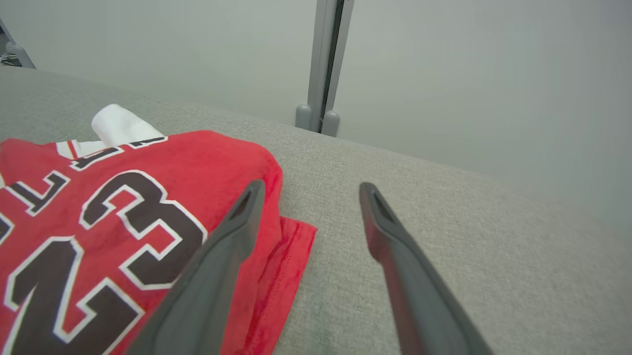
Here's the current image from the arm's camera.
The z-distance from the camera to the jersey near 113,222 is 12.5cm.
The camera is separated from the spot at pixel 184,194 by 14.8cm.
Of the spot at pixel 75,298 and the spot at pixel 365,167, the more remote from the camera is the spot at pixel 365,167.
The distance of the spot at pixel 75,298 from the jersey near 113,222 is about 3.8cm.
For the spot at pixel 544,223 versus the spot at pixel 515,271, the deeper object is the spot at pixel 544,223.
